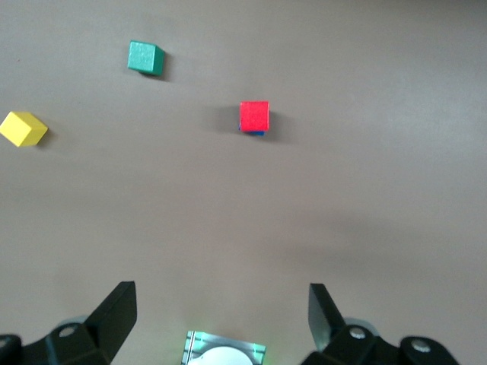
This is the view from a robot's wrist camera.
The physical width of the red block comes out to 4.9 centimeters.
